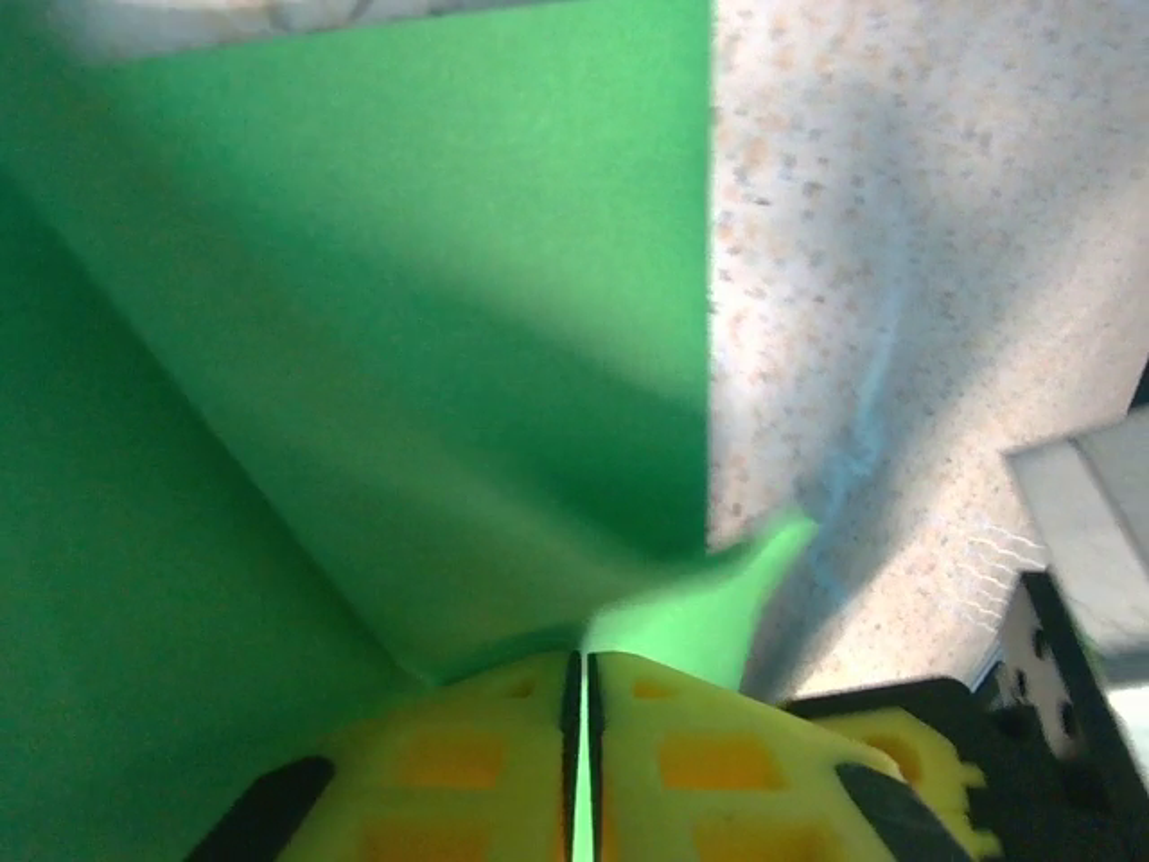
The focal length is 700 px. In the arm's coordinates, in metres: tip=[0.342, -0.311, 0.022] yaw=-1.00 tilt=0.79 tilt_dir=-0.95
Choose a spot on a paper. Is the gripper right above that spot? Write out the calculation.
Paper: at (359, 360)
Going straight down, the gripper lands at: (534, 649)
Offset right in the picture ≈ -0.023 m
Offset up in the picture ≈ 0.051 m
Picture right, in the arm's axes = (cos(yaw), sin(yaw)) = (cos(-1.00), sin(-1.00)) = (0.540, -0.841)
Picture up, in the arm's axes = (-sin(yaw), cos(yaw)) = (0.841, 0.540)
Move = offset right × picture right + offset up × picture up = -0.023 × (0.540, -0.841) + 0.051 × (0.841, 0.540) = (0.030, 0.047) m
Target = tip + move = (0.342, -0.311) + (0.030, 0.047) = (0.372, -0.264) m
Distance to move = √(0.030² + 0.047²) = 0.056 m
Lined up (within 0.02 m)? 0.056 ≥ 0.02, so no
